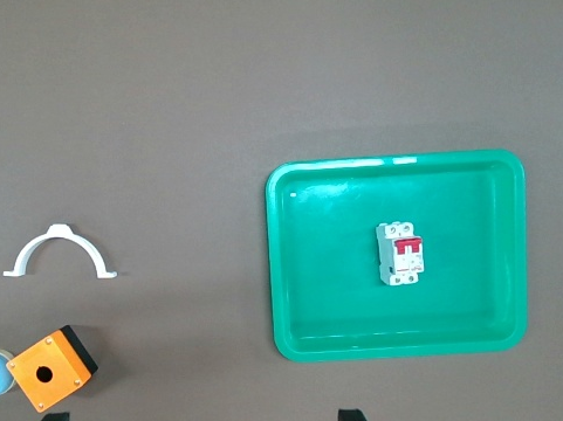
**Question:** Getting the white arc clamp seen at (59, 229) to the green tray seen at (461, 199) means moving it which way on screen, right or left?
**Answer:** Right.

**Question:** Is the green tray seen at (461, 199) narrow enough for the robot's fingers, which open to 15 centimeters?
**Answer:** No.

